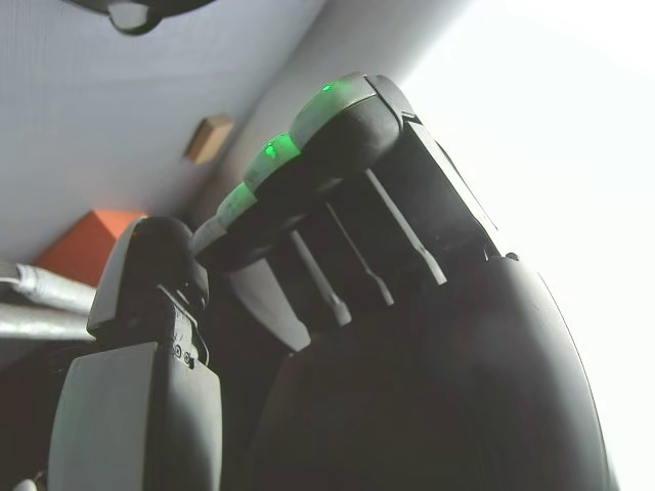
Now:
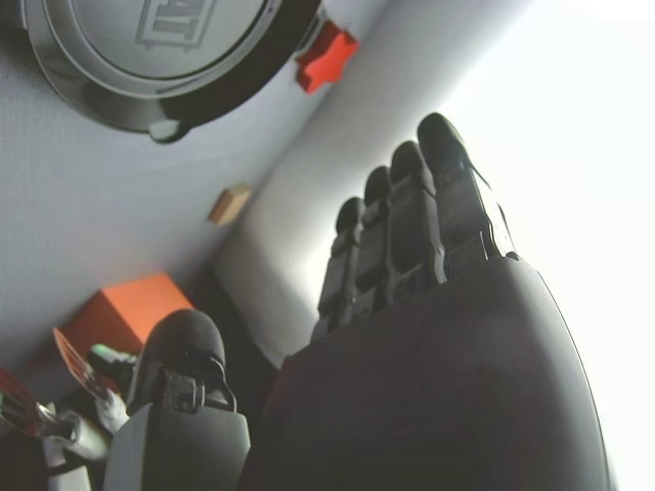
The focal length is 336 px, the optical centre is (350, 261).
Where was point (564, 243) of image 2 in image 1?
[566, 195]
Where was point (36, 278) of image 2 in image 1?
out of view
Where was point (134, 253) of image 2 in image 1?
[101, 187]
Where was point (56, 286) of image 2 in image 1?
[11, 219]
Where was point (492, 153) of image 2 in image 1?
[501, 91]
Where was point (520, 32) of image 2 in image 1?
out of view
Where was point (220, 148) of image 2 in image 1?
[198, 64]
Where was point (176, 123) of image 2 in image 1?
[144, 8]
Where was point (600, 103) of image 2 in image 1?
[621, 38]
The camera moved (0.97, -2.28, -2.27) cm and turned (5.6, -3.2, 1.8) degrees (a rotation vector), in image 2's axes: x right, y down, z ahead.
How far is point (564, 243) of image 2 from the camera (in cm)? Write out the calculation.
In image 1: (566, 195)
Lens distortion: small
Corrected for the turn = (566, 195) rotated by (-5.6, 3.2, -1.8) degrees = (588, 220)
Parallax in x = 588 − 564 = 24 px
Pixels from centre = 588 − 350 = 238 px
Depth = (focal length × move right − pixels from centre × move ahead) / parallax = (336 × 0.97 − 238 × (-2.27)) / 24 = (325.92 − (-540.26)) / 24 = 866.18 / 24 = 36.1 cm
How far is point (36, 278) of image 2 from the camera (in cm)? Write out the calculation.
In image 1: out of view, so can't triangulate
Estimated depth ≈ 28.1 cm
